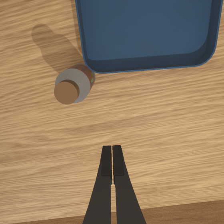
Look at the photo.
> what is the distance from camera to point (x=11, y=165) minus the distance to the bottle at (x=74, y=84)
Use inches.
about 7.1 inches
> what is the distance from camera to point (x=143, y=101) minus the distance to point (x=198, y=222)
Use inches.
about -51.6 inches
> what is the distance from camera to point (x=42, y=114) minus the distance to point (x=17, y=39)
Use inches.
about 2.1 inches
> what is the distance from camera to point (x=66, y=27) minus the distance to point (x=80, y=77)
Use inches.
about 1.8 inches
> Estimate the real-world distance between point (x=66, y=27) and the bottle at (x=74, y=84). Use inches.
about 4.9 inches
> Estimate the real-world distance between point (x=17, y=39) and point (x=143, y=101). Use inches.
about 9.7 inches
